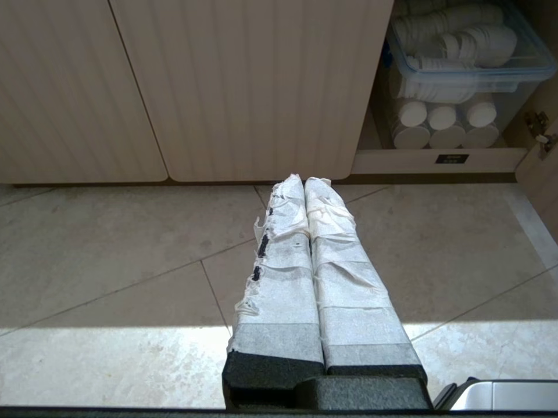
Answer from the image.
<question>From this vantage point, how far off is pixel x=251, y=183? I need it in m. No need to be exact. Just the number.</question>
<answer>0.93</answer>
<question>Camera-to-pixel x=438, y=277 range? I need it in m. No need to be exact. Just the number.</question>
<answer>0.80</answer>
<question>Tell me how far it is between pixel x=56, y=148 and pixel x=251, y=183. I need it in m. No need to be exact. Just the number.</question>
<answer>0.43</answer>
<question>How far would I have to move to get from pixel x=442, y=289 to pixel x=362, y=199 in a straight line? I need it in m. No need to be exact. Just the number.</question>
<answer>0.27</answer>
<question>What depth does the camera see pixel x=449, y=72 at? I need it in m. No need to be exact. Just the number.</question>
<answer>0.71</answer>
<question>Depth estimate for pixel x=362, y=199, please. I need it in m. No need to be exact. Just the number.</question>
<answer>0.91</answer>
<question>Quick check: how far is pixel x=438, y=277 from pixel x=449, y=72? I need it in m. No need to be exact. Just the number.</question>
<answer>0.41</answer>
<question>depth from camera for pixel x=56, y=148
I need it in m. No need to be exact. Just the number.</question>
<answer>0.77</answer>
